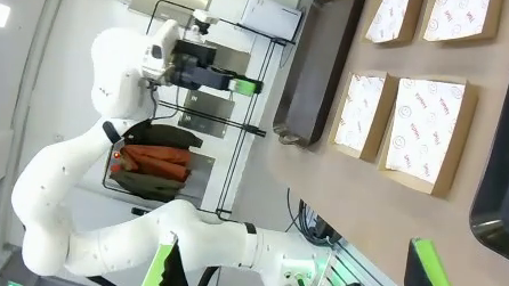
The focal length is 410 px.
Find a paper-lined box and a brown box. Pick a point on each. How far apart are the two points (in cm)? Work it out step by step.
Paper-lined box: at (369, 97), depth ≈ 68.9 cm
Brown box: at (377, 129), depth ≈ 64.9 cm
Gap across the image ≈ 5.5 cm
Depth gap = 68.9 − 64.9 = 4.0 cm
Total distance = √(gap across the image² + depth gap²) = √(5.5² + 4.0²) = 6.8 cm
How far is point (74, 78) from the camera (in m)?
3.703
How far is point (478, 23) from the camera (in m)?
0.486
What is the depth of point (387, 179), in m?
0.602
